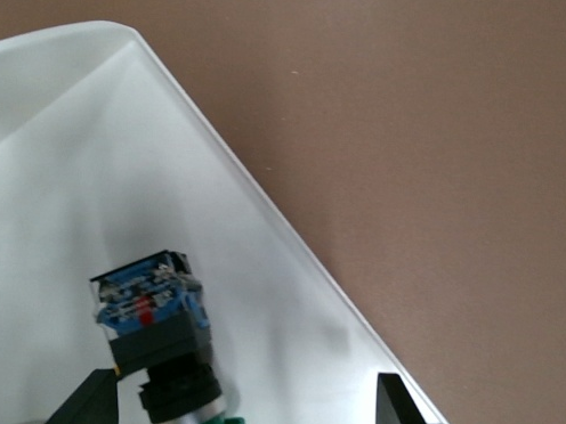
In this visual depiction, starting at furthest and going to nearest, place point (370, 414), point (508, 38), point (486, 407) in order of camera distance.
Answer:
point (508, 38) → point (486, 407) → point (370, 414)

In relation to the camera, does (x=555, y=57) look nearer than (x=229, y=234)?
No

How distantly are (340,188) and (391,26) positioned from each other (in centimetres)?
11.0

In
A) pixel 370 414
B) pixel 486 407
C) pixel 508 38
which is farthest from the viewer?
pixel 508 38

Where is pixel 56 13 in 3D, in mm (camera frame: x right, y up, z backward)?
(-152, 134, -296)

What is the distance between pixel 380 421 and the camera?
13.9cm

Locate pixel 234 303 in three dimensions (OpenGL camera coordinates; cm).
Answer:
(-2.1, -4.0, -19.0)

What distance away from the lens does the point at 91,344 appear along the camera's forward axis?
191 mm

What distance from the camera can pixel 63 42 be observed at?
6.96 inches

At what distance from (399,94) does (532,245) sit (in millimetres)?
124

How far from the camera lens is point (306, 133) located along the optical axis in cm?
28.0

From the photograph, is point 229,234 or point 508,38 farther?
point 508,38

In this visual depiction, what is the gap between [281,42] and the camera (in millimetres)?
287

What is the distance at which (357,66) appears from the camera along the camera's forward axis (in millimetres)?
283

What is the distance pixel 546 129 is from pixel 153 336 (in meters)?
0.259

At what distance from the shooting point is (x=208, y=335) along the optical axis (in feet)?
0.593

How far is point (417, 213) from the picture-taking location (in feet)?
0.896

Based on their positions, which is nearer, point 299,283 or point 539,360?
point 299,283

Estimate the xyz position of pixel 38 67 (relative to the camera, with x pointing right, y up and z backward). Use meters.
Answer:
(-0.099, 0.058, -0.178)

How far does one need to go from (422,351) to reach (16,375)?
0.216 metres

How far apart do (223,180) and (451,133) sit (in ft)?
0.523

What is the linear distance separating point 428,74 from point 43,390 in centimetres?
27.3

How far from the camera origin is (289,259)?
189mm
